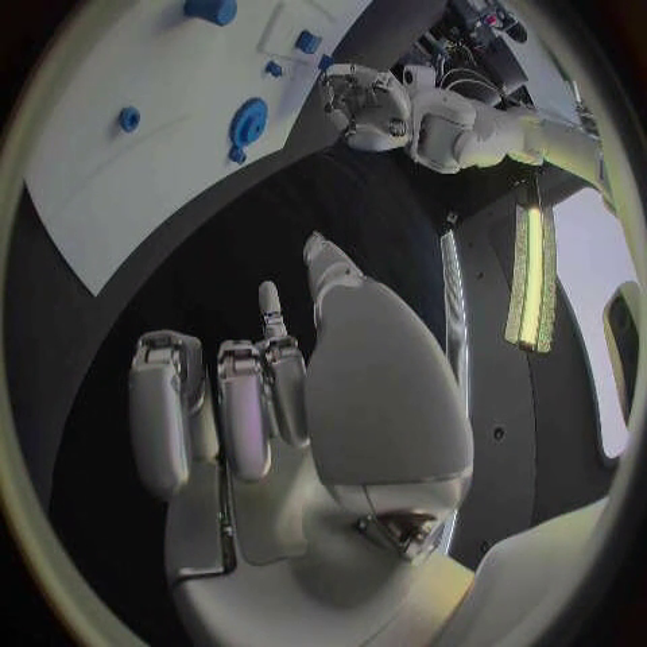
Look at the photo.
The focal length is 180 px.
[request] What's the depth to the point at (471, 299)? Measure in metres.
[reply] 1.498 metres
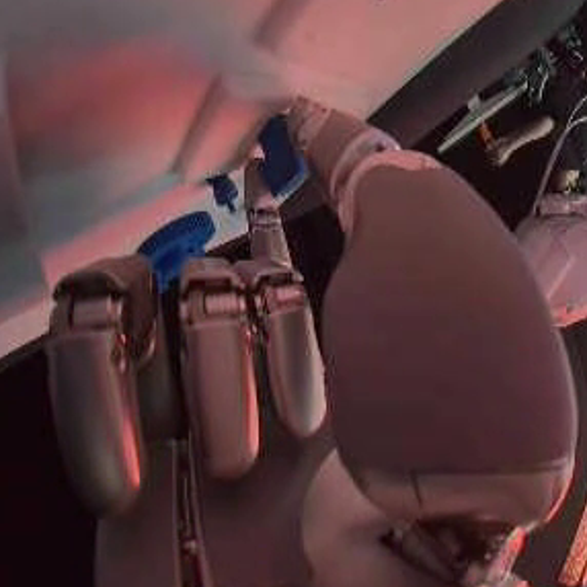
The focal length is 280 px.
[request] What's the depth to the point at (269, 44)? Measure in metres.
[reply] 0.076 metres
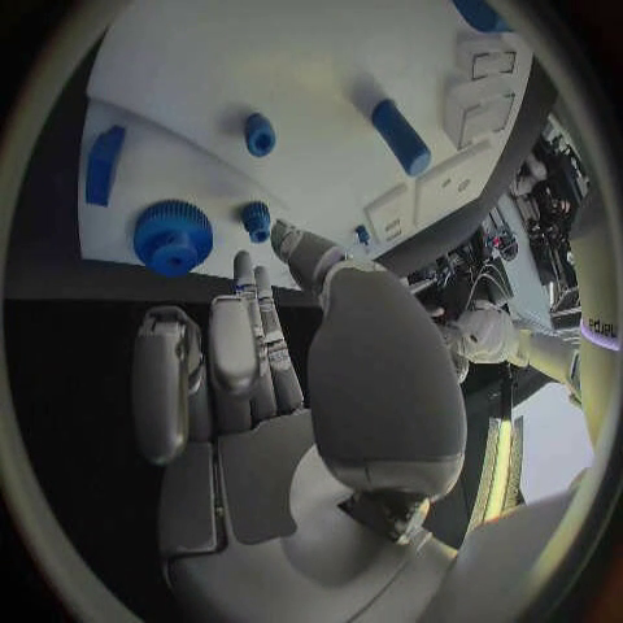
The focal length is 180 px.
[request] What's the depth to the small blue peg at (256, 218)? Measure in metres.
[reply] 0.118 metres
